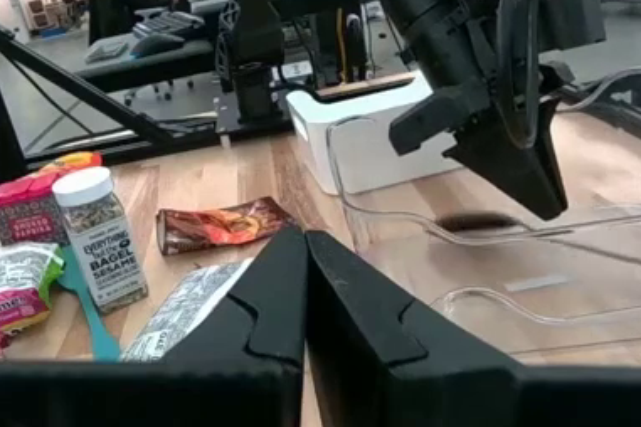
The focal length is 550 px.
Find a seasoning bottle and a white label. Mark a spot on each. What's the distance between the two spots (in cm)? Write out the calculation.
Seasoning bottle: pixel (91, 207), depth ≈ 40.8 cm
White label: pixel (103, 247), depth ≈ 42.3 cm
Gap across the image ≈ 3.3 cm
Depth gap = 42.3 − 40.8 = 1.5 cm
Straight-line distance = √(gap across the image² + depth gap²) = √(3.3² + 1.5²) = 3.6 cm
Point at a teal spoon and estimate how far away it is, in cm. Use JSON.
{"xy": [106, 347], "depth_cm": 39.4}
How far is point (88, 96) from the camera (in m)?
0.751
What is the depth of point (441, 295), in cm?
37.6
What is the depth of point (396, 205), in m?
0.506
